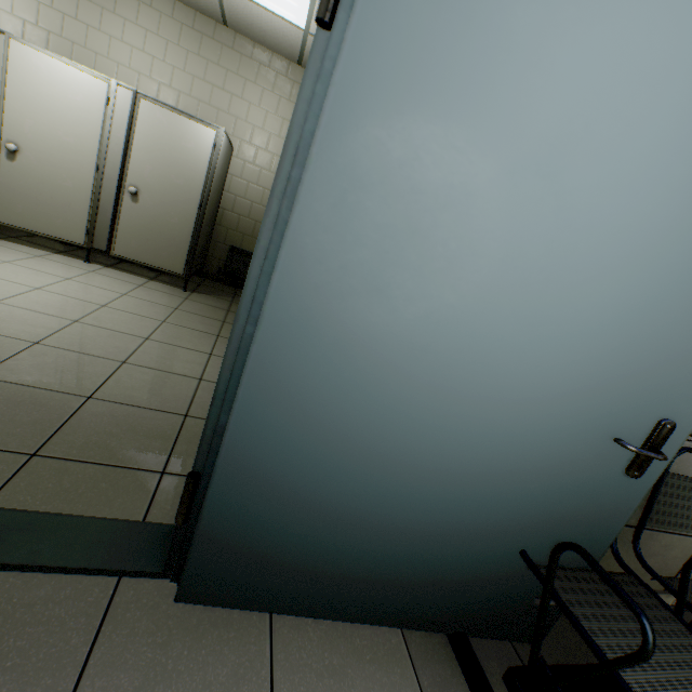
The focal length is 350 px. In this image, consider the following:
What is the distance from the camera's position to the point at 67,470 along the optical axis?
1.43m

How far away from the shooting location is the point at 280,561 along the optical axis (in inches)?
43.2

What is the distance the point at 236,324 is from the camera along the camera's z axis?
36.8 inches

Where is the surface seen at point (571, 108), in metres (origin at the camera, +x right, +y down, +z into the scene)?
(0.51, -0.54, 0.78)

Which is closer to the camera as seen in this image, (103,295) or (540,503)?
(540,503)

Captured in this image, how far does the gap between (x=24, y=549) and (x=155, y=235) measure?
387cm

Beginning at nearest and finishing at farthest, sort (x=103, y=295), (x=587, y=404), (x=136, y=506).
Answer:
(x=587, y=404) → (x=136, y=506) → (x=103, y=295)

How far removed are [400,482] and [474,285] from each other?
0.62 metres

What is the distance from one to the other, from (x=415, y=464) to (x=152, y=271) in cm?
492

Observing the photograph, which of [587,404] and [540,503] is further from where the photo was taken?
[540,503]

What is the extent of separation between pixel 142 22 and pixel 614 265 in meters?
6.14

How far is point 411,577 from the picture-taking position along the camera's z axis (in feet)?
3.93

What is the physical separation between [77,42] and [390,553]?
649 centimetres

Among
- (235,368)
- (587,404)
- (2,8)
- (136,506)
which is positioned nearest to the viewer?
(235,368)

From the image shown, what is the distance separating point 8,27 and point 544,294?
6.68 m

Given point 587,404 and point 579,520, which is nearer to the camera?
point 587,404

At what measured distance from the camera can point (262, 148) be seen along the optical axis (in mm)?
5113

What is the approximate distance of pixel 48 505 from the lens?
1.27m

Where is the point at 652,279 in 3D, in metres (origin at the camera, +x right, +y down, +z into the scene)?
(0.84, -0.18, 0.95)

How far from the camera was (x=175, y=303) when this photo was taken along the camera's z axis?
12.8 ft

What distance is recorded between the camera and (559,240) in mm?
880

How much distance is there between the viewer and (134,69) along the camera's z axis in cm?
451

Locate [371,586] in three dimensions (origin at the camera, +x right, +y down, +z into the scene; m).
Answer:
(0.09, 0.83, 1.19)
